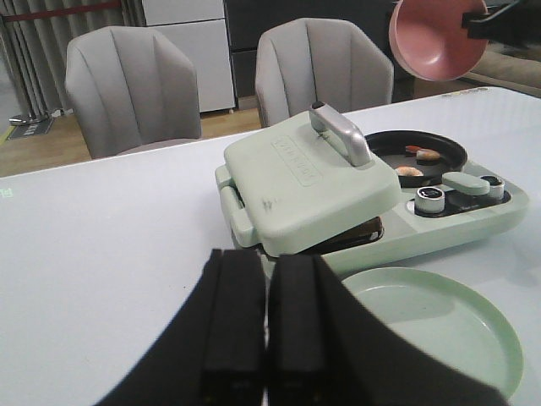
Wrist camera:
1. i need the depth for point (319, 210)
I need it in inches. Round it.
Approx. 17 inches
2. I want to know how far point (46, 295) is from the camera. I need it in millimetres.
Approx. 514 millimetres
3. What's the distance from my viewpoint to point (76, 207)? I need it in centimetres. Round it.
Approx. 70 centimetres
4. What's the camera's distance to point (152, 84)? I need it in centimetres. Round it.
Approx. 169 centimetres
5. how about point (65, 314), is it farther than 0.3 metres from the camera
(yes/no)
Yes
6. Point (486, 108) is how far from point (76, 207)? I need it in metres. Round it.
Approx. 0.90 metres
